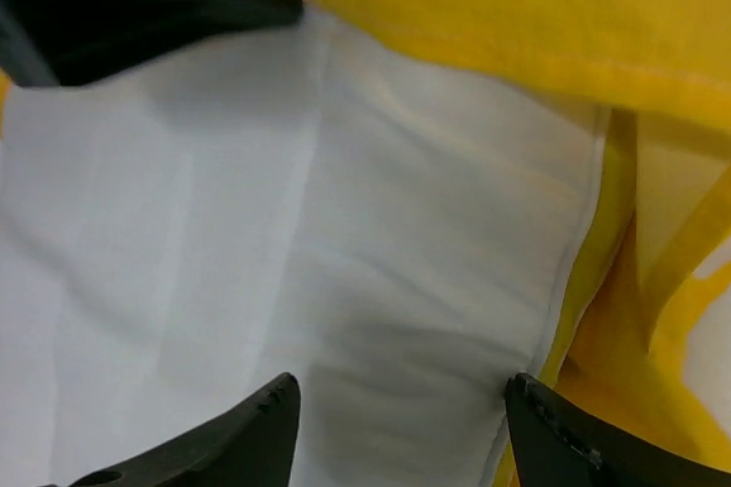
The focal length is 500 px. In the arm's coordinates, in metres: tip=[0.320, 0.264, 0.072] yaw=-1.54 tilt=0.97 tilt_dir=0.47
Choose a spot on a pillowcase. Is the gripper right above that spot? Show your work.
Pillowcase: at (606, 367)
Spot straight below the gripper: (413, 382)
Offset right in the picture: about 0.053 m
Offset up in the picture: about 0.005 m
Picture right, in the arm's axes = (cos(yaw), sin(yaw)) = (cos(-1.54), sin(-1.54)) = (0.031, -1.000)
Picture up, in the arm's axes = (-sin(yaw), cos(yaw)) = (1.000, 0.031)
Move = offset right * picture right + offset up * picture up = 0.053 * (0.031, -1.000) + 0.005 * (1.000, 0.031) = (0.007, -0.053) m
Goal = tip + move = (0.320, 0.264) + (0.007, -0.053) = (0.327, 0.211) m
Distance to move = sqrt(0.007^2 + (-0.053)^2) = 0.053 m
Lined up (within 0.02 m)? 0.053 >= 0.02, so no
